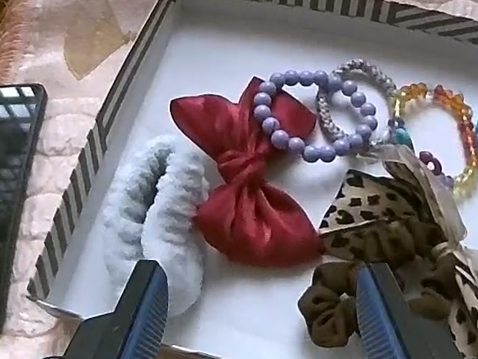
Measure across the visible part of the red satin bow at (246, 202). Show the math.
Physical size ~ 9.6 cm
Opposite edges: (207, 94), (270, 267)
Size in pixels = sqrt((270 - 207)**2 + (267 - 94)**2) = 184 px
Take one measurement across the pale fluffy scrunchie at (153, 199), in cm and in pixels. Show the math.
Physical size ~ 4.1 cm
Opposite edges: (102, 221), (193, 226)
Size in pixels = sqrt((193 - 102)**2 + (226 - 221)**2) = 91 px
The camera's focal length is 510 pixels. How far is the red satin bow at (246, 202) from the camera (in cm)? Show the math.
Depth = focal length * physical size / size in pixels = 510 * 9.6 / 184 = 26.6 cm
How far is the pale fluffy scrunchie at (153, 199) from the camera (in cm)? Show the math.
Depth = focal length * physical size / size in pixels = 510 * 4.1 / 91 = 23.0 cm
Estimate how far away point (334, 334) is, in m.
0.21
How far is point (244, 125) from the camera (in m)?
0.27
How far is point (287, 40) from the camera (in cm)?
32.4
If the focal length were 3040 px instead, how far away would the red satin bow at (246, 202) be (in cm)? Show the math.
Depth = focal length * physical size / size in pixels = 3040 * 9.6 / 184 = 158.6 cm
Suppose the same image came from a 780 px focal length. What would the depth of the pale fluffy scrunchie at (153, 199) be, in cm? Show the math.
Depth = focal length * physical size / size in pixels = 780 * 4.1 / 91 = 35.1 cm
